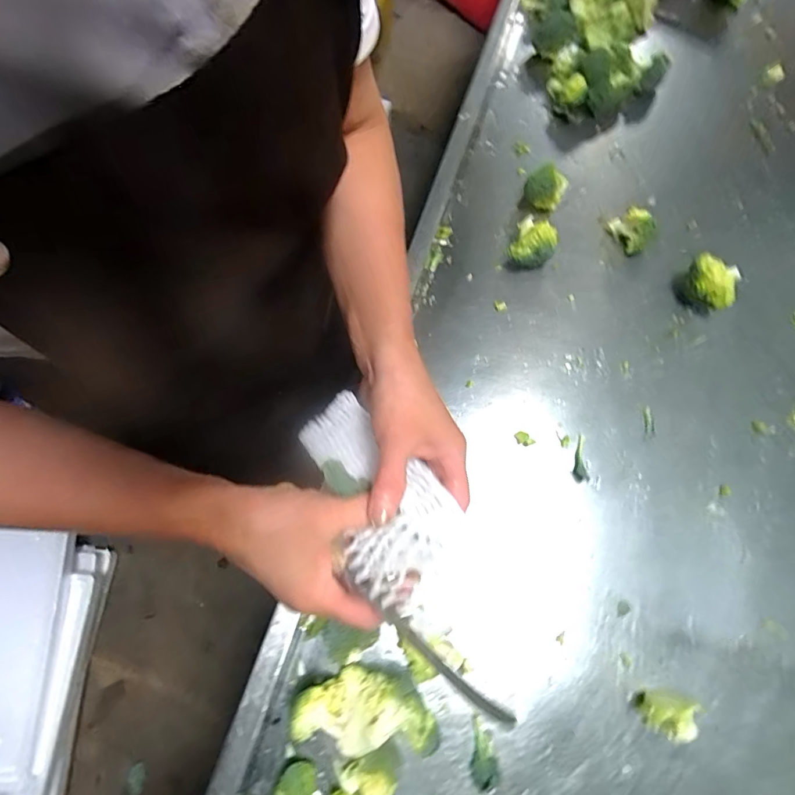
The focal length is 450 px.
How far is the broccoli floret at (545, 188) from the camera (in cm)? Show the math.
Edge pixels: (559, 169), (529, 209)
Real span: about 6.3 cm
Span in pixels = sqrt((559 - 529)^2 + (209 - 169)^2) = 50 px
Depth = focal length * real span / span in pixels = 450 * 6.3 / 50 = 56.7 cm
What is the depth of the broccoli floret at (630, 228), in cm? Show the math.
Edge pixels: (616, 242), (651, 213)
Real span: about 5.7 cm
Span in pixels = sqrt((651 - 616)^2 + (242 - 213)^2) = 45 px
Depth = focal length * real span / span in pixels = 450 * 5.7 / 45 = 57.0 cm
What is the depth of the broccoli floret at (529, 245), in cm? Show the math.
Edge pixels: (529, 215), (529, 270)
Real span: about 6.7 cm
Span in pixels = 270 - 215 = 55 px
Depth = focal length * real span / span in pixels = 450 * 6.7 / 55 = 54.8 cm
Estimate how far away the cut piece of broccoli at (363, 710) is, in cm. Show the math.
Edge pixels: (290, 719), (436, 720)
Real span: about 12.6 cm
Span in pixels = sqrt((436 - 290)^2 + (720 - 719)^2) = 146 px
Depth = focal length * real span / span in pixels = 450 * 12.6 / 146 = 38.8 cm
